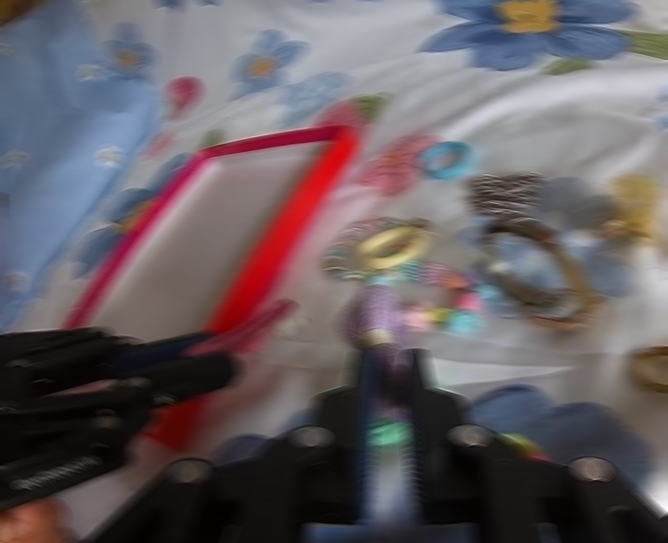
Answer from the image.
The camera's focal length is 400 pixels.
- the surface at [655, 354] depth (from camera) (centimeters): 13
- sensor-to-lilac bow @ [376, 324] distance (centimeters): 14
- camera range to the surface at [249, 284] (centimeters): 25
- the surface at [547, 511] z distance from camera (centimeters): 6
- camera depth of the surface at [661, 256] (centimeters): 15
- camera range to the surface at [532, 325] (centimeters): 17
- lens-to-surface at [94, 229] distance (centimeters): 61
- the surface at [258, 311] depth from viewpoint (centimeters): 26
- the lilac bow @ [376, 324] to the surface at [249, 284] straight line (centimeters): 13
